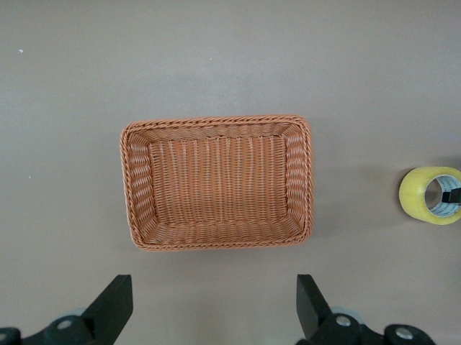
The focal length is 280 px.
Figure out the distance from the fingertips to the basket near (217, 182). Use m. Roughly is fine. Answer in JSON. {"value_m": 0.41}
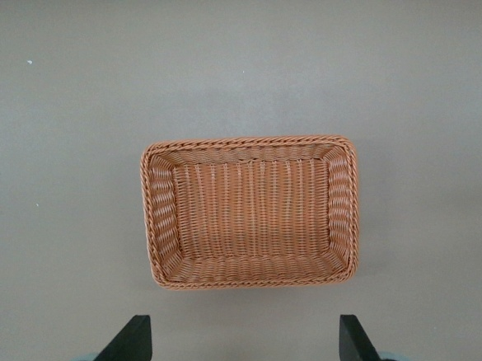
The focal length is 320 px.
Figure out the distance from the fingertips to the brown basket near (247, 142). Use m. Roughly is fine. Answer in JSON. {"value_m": 0.37}
